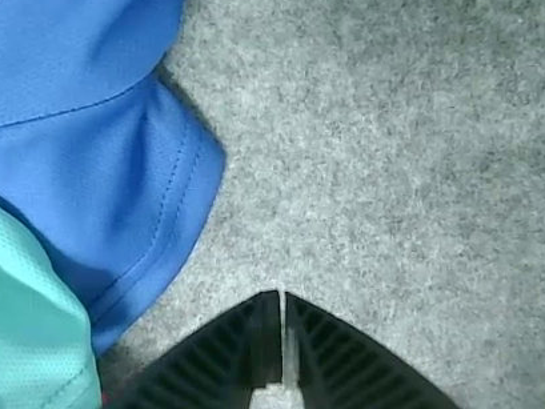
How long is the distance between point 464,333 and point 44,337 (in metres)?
0.145

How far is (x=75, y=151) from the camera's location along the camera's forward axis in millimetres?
172

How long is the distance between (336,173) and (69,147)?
85 millimetres

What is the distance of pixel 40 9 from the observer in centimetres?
15.6

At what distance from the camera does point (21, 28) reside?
157 millimetres

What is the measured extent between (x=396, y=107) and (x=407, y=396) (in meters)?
0.123

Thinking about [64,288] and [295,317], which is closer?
[295,317]

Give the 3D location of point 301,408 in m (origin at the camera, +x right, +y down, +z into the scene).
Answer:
(0.011, 0.078, 0.231)

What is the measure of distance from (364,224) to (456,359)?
6.6 centimetres

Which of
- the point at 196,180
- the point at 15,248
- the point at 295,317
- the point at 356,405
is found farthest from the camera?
the point at 196,180

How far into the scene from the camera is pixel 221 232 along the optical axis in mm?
215

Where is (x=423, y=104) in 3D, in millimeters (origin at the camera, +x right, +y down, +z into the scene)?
(50, -33, 196)

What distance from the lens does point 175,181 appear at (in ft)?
0.655

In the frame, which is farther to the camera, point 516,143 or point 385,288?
point 385,288

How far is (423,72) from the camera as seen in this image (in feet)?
0.633

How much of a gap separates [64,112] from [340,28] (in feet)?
0.284

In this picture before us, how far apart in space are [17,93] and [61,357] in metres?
0.079

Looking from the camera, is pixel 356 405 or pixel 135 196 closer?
pixel 356 405

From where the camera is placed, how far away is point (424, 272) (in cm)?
21.5

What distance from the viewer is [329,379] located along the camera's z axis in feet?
0.326

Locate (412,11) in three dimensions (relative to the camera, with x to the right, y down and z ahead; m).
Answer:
(0.044, -0.061, 0.187)

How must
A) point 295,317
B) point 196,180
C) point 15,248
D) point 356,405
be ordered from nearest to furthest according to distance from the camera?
1. point 356,405
2. point 295,317
3. point 15,248
4. point 196,180

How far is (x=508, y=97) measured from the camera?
19.4 cm
